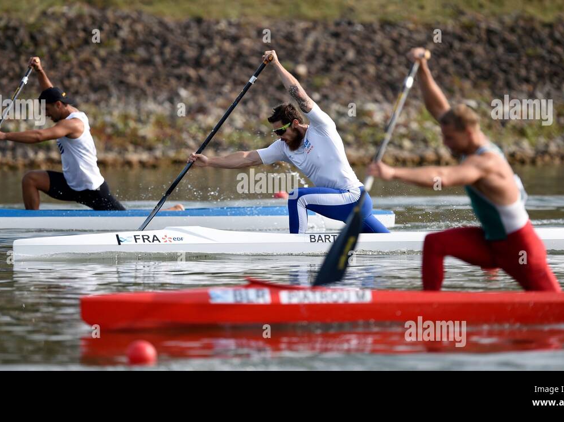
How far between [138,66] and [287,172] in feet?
43.9

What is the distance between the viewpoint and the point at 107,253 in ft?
41.0

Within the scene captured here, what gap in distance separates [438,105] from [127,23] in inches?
1377

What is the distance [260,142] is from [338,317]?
26.6 meters

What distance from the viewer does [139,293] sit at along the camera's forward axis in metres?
8.39

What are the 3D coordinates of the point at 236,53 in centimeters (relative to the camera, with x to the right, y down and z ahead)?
(-170, -592, 4120)

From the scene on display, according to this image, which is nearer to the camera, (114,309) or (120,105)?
(114,309)

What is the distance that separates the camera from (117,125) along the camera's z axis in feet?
117

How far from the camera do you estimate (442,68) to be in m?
43.1

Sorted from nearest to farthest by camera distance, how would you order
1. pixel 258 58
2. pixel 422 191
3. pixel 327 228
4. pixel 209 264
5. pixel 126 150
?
pixel 209 264, pixel 327 228, pixel 422 191, pixel 126 150, pixel 258 58

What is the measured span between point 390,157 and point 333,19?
12519 millimetres

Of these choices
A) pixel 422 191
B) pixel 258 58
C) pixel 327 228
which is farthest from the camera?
pixel 258 58

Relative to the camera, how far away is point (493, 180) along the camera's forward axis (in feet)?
26.5

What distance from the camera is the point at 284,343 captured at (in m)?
8.10

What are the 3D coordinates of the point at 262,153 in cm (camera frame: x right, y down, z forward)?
(-23, -66, 1258)

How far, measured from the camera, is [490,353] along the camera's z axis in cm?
777

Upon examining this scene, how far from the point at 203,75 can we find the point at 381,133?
7305mm

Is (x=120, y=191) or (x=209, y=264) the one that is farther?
(x=120, y=191)

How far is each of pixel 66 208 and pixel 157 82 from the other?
1980cm

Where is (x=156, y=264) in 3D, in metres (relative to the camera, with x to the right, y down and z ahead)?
(-1.40, 0.60, 12.28)

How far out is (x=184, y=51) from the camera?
4124cm

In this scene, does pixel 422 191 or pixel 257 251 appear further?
pixel 422 191

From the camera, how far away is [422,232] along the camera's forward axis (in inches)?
510
